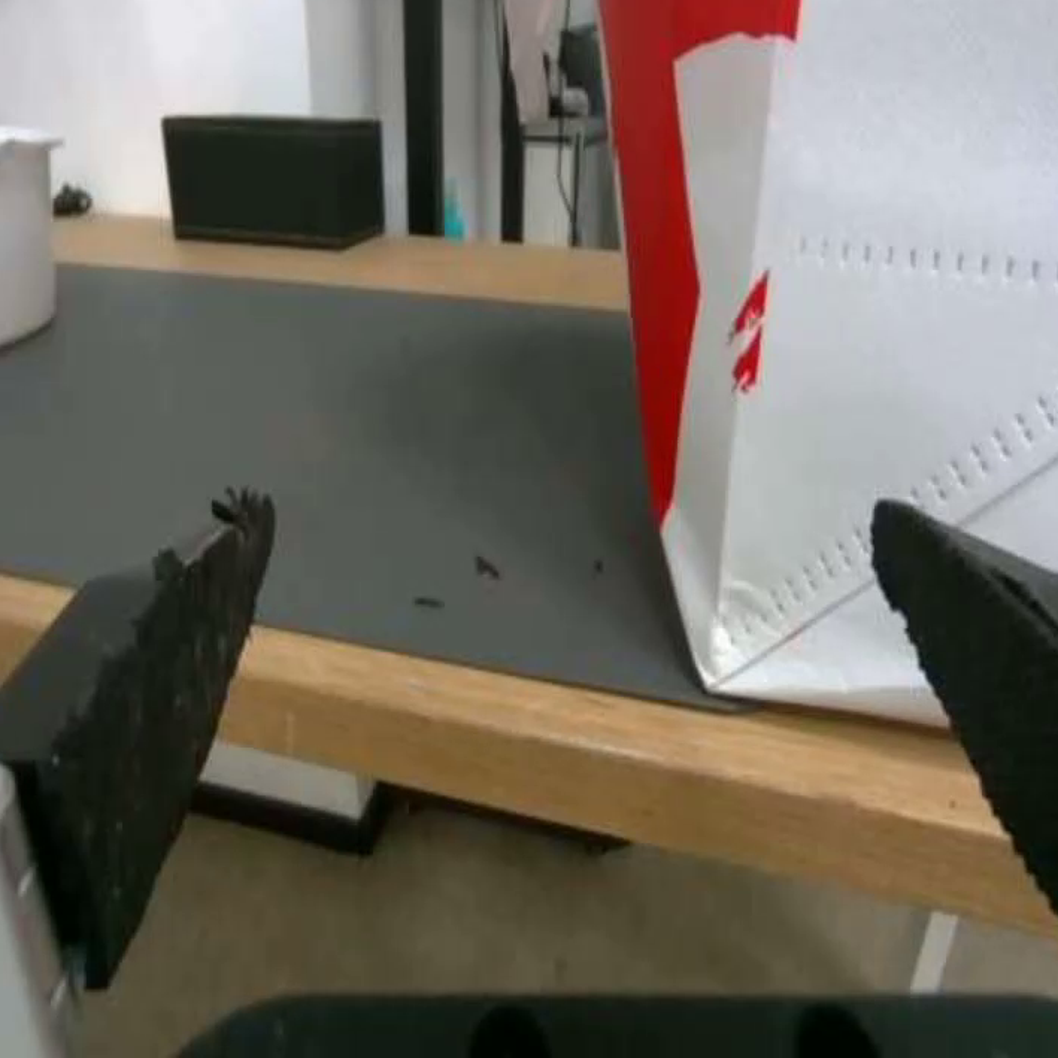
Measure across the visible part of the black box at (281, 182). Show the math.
Actual size: about 22.7 cm
Endpoints: (169, 179), (382, 185)
Apparent size = sqrt((382 - 169)^2 + (185 - 179)^2) = 213 px
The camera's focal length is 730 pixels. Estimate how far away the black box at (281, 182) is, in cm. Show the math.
Distance from the camera = focal length * actual size / apparent size = 730 * 22.7 / 213 = 77.8 cm
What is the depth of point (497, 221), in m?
1.58
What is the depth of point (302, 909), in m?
1.12
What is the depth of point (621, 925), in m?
1.09
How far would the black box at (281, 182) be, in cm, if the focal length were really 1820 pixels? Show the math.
Distance from the camera = focal length * actual size / apparent size = 1820 * 22.7 / 213 = 194.0 cm
